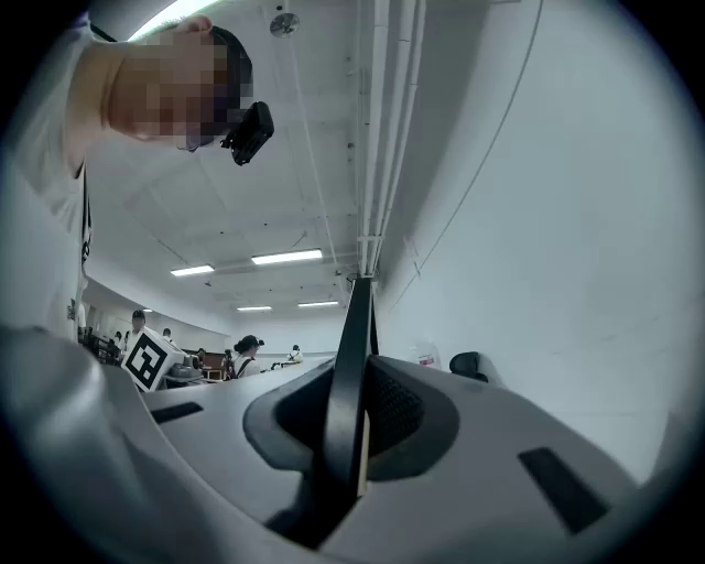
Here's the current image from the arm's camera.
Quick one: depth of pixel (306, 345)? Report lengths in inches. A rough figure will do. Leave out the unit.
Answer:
221
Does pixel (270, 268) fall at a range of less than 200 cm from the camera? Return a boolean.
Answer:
false
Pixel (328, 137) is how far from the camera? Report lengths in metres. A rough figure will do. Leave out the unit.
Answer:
1.84
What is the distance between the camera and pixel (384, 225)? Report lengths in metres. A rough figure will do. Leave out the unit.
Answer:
2.07
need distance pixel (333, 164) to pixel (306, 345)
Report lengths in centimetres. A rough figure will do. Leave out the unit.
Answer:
551
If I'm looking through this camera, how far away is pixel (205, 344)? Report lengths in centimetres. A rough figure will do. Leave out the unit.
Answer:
499
